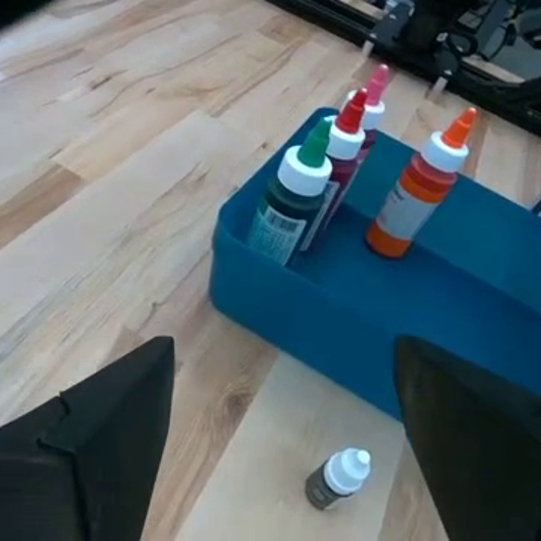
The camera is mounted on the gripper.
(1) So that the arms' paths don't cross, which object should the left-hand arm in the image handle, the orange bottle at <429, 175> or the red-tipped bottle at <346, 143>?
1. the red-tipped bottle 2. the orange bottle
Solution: 1
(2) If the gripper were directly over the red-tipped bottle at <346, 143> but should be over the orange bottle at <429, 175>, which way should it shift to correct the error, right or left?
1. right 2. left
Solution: 1
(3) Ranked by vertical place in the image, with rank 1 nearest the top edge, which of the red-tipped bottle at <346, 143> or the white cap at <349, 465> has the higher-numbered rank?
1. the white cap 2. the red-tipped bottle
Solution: 1
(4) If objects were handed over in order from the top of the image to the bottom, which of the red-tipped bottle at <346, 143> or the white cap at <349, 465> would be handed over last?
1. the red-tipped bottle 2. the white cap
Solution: 2
